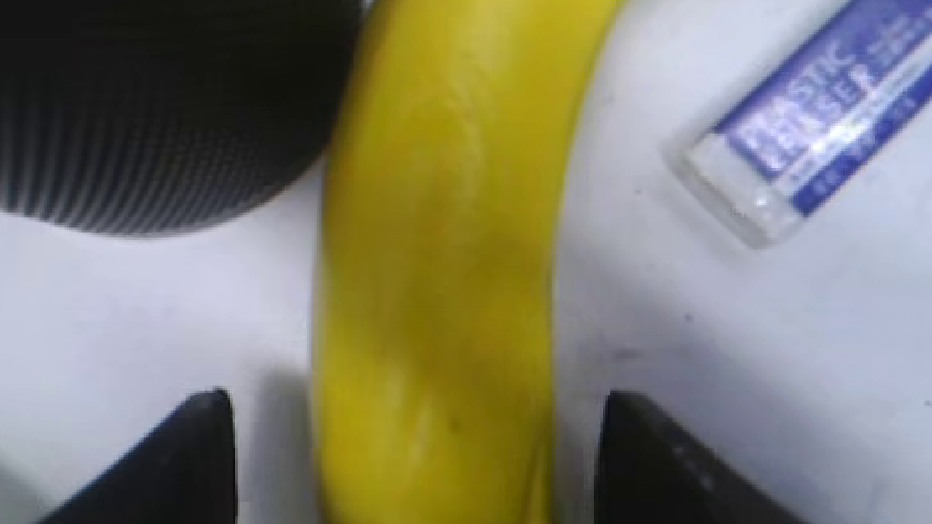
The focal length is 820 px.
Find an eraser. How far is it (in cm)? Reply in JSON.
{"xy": [813, 104], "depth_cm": 13.1}
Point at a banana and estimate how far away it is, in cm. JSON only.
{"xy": [445, 279], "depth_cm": 10.5}
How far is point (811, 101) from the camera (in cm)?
13.1
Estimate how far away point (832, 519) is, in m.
0.131
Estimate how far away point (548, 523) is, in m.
0.110
